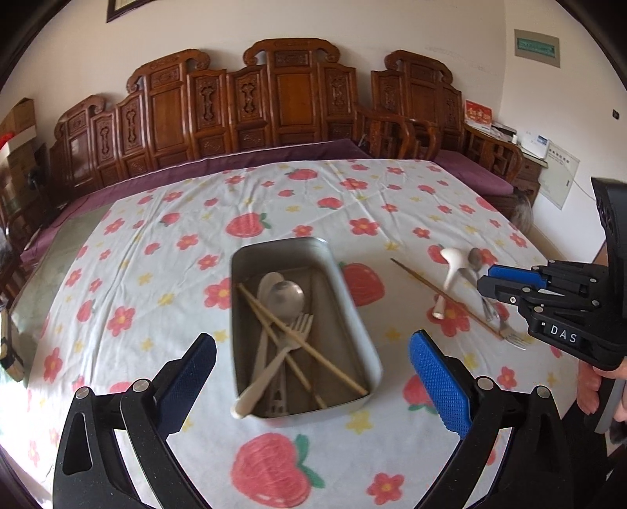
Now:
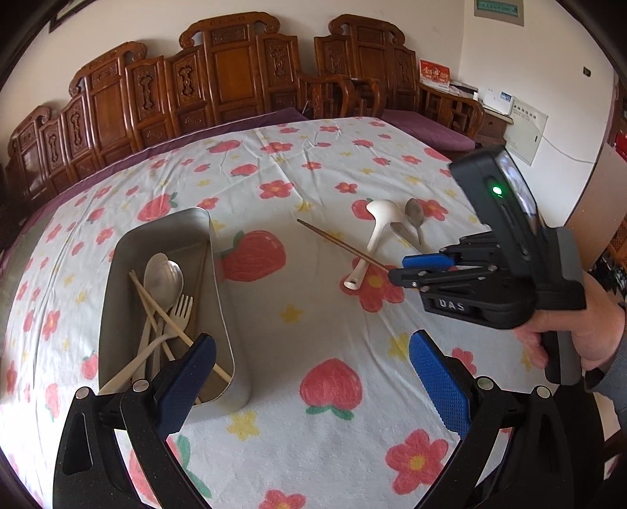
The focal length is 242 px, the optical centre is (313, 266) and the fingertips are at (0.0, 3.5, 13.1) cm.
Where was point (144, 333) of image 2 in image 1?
[261, 343]
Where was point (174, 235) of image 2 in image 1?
[285, 257]
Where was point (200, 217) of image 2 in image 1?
[317, 247]
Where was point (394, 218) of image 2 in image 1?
[462, 264]
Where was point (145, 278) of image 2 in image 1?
[260, 293]
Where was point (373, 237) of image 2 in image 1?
[447, 279]
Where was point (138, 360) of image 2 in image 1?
[272, 367]
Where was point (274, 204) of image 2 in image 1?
[366, 241]
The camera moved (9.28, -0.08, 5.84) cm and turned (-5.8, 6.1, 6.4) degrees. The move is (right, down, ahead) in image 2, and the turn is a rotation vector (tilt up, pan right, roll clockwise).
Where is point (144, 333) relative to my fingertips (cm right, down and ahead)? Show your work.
Same point in image 1: (261, 343)
Lens distortion: too large to triangulate
Depth ≈ 18.9 cm
Right of the camera ≈ -16.7 cm
Down from the camera ≈ 6.6 cm
Offset = (right, down, depth) - fingertips = (-16.7, 6.6, 18.9) - (0.0, 3.5, 13.1) = (-16.7, 3.1, 5.8) cm
Between the fingers? no
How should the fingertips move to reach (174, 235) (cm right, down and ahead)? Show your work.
Same point in image 1: (285, 257)
Lens distortion: too large to triangulate
Depth ≈ 25.2 cm
Right of the camera ≈ -16.6 cm
Down from the camera ≈ -3.8 cm
Offset = (right, down, depth) - fingertips = (-16.6, -3.8, 25.2) - (0.0, 3.5, 13.1) = (-16.6, -7.3, 12.1) cm
Between the fingers? no
